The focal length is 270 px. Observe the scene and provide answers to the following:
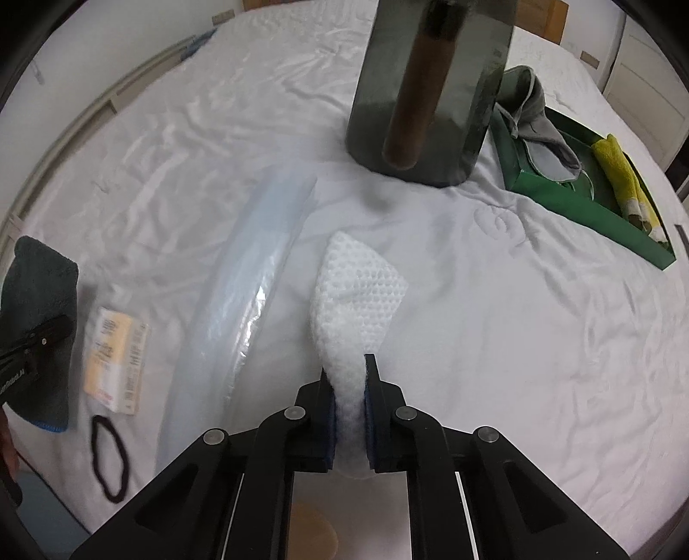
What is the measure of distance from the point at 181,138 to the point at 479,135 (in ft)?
0.925

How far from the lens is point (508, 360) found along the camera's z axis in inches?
5.30

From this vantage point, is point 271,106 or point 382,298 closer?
point 382,298

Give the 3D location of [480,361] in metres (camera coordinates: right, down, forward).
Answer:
(0.073, 0.038, 0.136)

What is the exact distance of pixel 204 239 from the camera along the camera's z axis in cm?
16.7

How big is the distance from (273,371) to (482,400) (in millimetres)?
114

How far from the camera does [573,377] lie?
0.122 metres

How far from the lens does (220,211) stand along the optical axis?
17.5cm

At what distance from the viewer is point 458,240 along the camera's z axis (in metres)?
0.167

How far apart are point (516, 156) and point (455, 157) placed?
70 millimetres

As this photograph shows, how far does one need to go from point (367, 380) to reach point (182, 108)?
410 mm

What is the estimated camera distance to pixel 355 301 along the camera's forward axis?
0.125 metres

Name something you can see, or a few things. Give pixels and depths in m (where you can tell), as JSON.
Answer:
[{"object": "yellow cloth", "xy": [620, 172]}, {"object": "grey cloth", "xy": [543, 142], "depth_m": 0.213}]

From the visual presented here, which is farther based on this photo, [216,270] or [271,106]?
[271,106]

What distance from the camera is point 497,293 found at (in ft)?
0.499

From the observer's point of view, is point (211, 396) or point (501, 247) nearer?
point (211, 396)

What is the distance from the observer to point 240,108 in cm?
22.7

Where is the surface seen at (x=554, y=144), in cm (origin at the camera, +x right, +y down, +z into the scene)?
(23.7, -17.3, 20.9)
